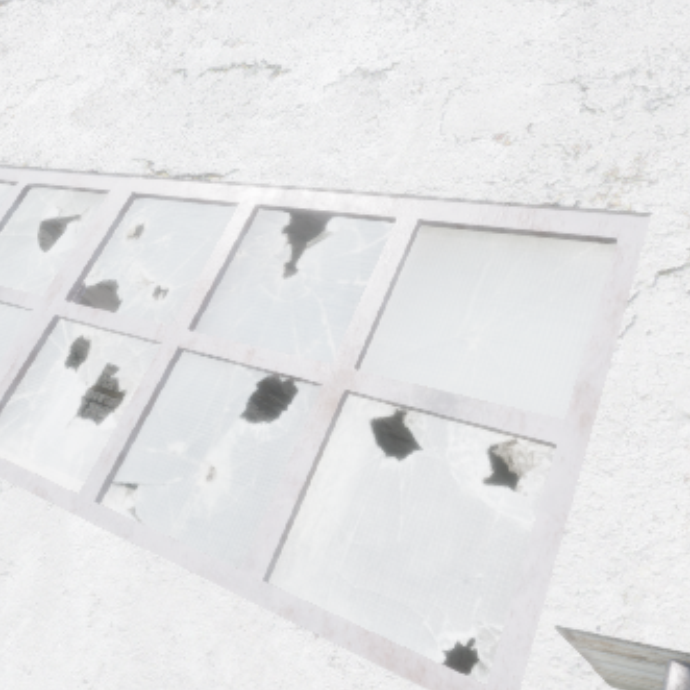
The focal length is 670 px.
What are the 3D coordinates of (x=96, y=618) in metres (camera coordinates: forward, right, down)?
(3.57, -1.31, 1.43)

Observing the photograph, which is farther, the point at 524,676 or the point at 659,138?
the point at 659,138

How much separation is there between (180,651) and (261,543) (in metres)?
0.63

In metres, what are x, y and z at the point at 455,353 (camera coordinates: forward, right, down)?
(10.87, 1.79, 0.11)

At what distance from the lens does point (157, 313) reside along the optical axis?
1590 cm

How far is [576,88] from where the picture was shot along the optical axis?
4.04 meters

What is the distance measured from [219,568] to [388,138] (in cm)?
289

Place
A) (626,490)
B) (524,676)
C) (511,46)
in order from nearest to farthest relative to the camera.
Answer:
(524,676) → (626,490) → (511,46)

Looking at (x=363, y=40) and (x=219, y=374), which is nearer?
(x=363, y=40)

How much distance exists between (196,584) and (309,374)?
1252mm

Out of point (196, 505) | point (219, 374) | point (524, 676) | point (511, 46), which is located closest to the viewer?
point (524, 676)

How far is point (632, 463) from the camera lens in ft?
9.54

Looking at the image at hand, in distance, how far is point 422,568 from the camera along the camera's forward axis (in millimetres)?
21334

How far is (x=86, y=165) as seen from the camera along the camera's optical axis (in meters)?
5.78

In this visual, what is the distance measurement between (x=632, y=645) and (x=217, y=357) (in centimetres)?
328

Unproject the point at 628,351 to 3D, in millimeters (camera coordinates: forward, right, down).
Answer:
(3145, 1328, 22)

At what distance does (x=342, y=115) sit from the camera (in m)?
4.77

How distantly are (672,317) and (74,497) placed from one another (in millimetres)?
3478

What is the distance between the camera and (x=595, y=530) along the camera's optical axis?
112 inches

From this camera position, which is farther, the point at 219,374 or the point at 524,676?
the point at 219,374

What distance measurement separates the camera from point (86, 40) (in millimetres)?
7005

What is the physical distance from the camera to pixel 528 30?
4448mm

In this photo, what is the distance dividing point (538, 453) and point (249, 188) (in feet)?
35.1
